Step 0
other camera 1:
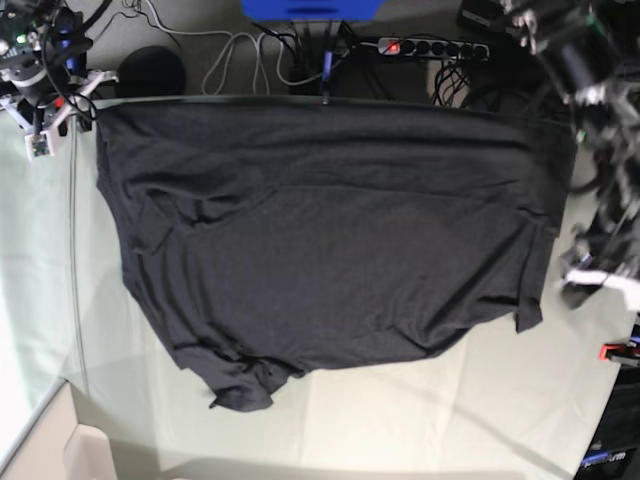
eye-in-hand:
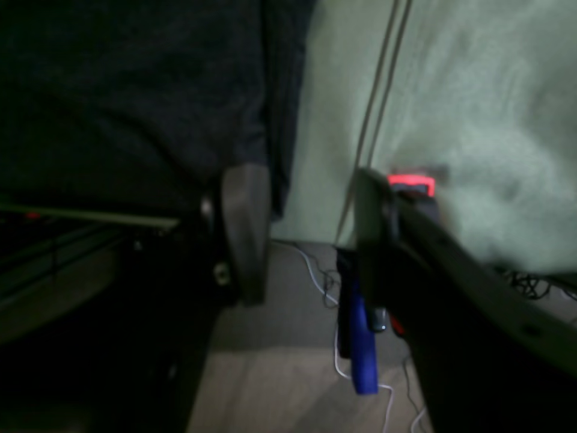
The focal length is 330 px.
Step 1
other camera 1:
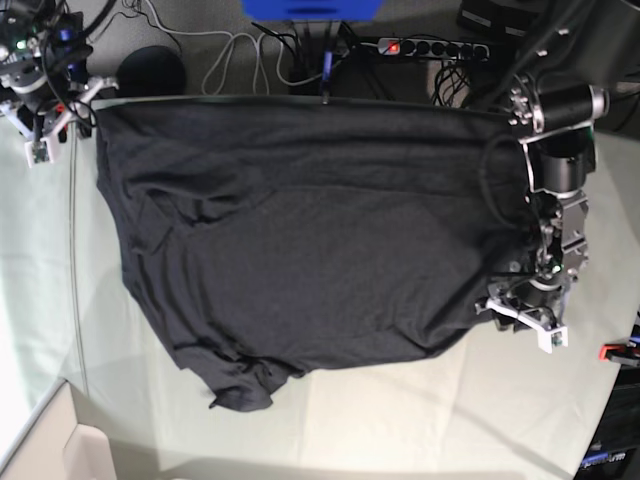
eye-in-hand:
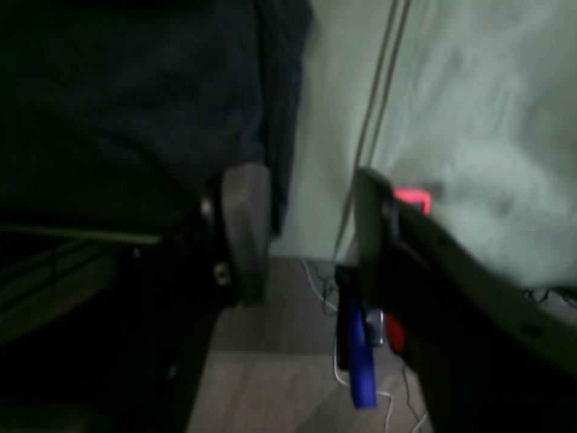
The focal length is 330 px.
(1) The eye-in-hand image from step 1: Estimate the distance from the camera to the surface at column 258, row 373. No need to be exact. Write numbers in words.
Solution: ninety-eight centimetres
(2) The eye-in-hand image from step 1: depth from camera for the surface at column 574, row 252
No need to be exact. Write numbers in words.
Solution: twenty centimetres
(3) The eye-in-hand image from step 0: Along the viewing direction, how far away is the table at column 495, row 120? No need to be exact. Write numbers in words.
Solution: eighteen centimetres
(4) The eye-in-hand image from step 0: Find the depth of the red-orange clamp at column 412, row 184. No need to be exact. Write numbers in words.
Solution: eighteen centimetres
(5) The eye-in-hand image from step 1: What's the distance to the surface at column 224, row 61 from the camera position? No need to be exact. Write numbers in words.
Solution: seventeen centimetres
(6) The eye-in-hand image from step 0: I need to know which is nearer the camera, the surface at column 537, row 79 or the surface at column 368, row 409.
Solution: the surface at column 537, row 79
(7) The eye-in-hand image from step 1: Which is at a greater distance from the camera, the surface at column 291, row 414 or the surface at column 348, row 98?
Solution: the surface at column 291, row 414
